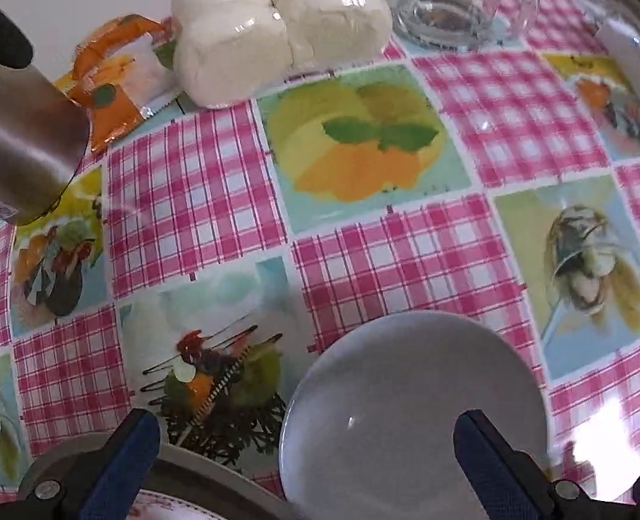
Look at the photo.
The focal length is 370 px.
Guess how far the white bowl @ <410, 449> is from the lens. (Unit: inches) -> 6
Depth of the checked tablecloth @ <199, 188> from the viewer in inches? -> 9
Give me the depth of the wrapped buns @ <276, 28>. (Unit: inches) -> 7
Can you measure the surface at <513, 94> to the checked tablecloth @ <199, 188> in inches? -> 9
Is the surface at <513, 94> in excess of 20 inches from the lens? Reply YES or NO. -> NO
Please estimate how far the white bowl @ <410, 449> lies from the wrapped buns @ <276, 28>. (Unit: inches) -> 10
